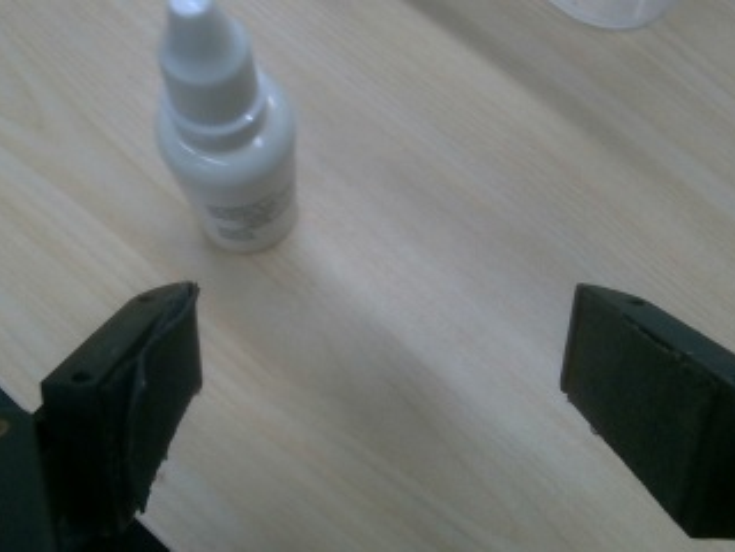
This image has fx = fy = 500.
In this picture, how far from the camera is point (494, 511)? Tell me briefly. The depth of point (494, 511) is 14.2 centimetres.
which one is more distant point (703, 74) or point (187, 461)
Tell me briefly. Given point (703, 74) and point (187, 461), the farther one from the lens is point (703, 74).
Is point (492, 380) nearer to the camera than point (646, 440), or the other way round? Tell me briefly. Between point (646, 440) and point (492, 380), the one that comes first in depth is point (646, 440).
distance point (86, 242) and point (703, 74)
Tell me briefly. Straight-line distance, point (86, 242) to point (703, 74): 21.8 centimetres.
is point (86, 242) further away than 32 centimetres from cam no
Point (189, 458) — depth? Tell me briefly. The camera is separated from point (189, 458) by 13.4 centimetres.
